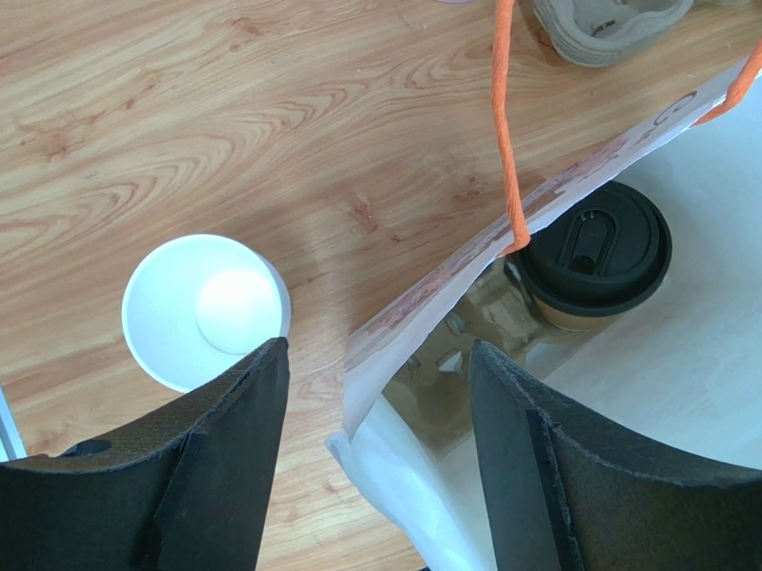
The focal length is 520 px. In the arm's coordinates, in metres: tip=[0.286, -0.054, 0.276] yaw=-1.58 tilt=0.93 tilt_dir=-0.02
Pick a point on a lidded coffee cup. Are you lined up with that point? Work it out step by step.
Lidded coffee cup: at (595, 254)
Going straight down, the gripper lands at: (378, 332)
Error right in the picture ~ 0.128 m
Error up in the picture ~ 0.049 m
Picture right, in the arm's axes = (cos(yaw), sin(yaw)) = (cos(-1.58), sin(-1.58)) = (-0.009, -1.000)
Picture up, in the arm's axes = (-sin(yaw), cos(yaw)) = (1.000, -0.009)
Move = error right * picture right + error up * picture up = 0.128 * (-0.009, -1.000) + 0.049 * (1.000, -0.009) = (0.048, -0.128) m
Target = tip + move = (0.286, -0.054) + (0.048, -0.128) = (0.334, -0.182) m
Length of the move = sqrt(0.048**2 + (-0.128)**2) = 0.137 m
Lined up (within 0.02 m)? 0.137 >= 0.02, so no
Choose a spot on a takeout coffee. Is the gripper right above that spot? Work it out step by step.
Takeout coffee: at (569, 316)
Going straight down, the gripper lands at: (378, 332)
Error right in the picture ~ 0.117 m
Error up in the picture ~ 0.013 m
Picture right, in the arm's axes = (cos(yaw), sin(yaw)) = (cos(-1.58), sin(-1.58)) = (-0.009, -1.000)
Picture up, in the arm's axes = (-sin(yaw), cos(yaw)) = (1.000, -0.009)
Move = error right * picture right + error up * picture up = 0.117 * (-0.009, -1.000) + 0.013 * (1.000, -0.009) = (0.012, -0.117) m
Target = tip + move = (0.286, -0.054) + (0.012, -0.117) = (0.298, -0.171) m
Length of the move = sqrt(0.012**2 + (-0.117)**2) = 0.118 m
Lined up (within 0.02 m)? 0.118 >= 0.02, so no
